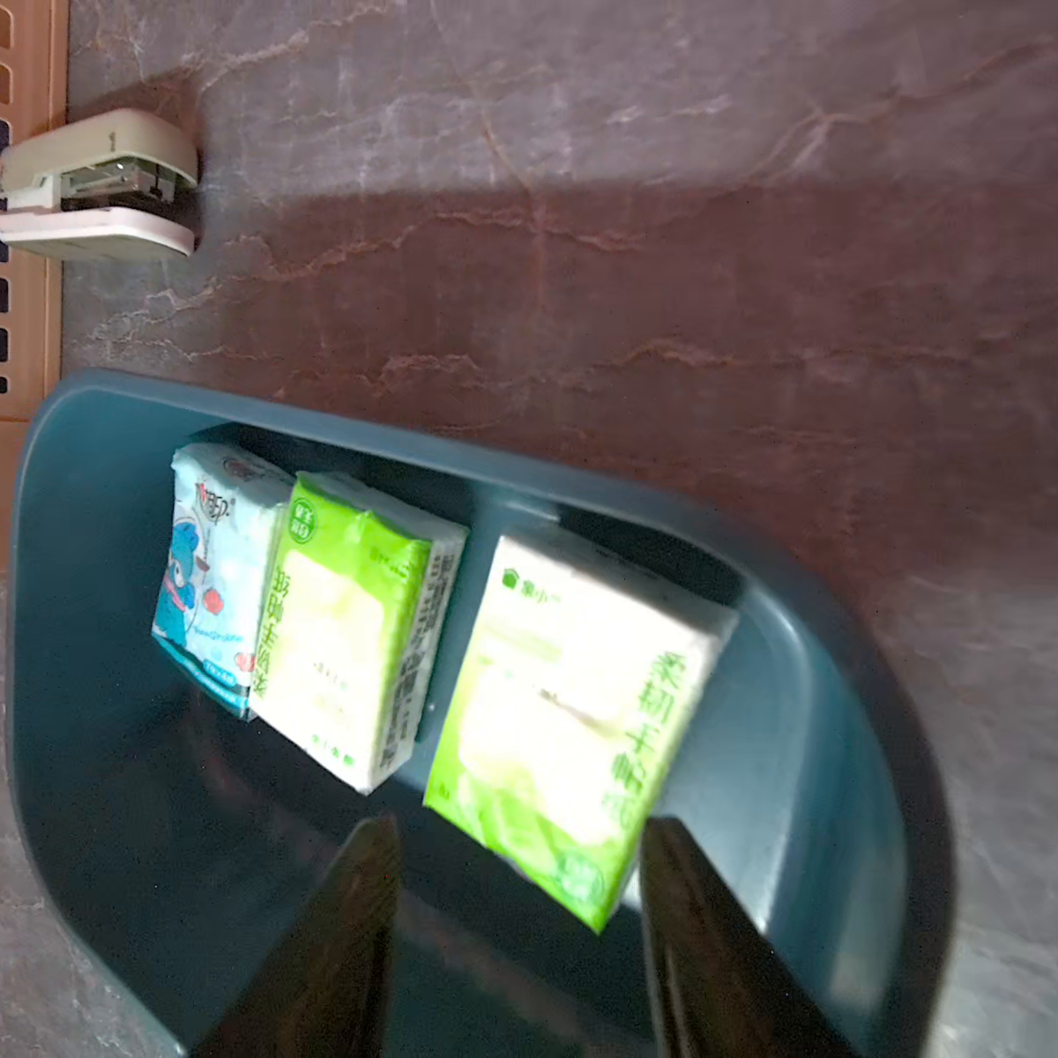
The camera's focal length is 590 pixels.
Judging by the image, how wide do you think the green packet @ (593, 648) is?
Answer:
about 5.2 centimeters
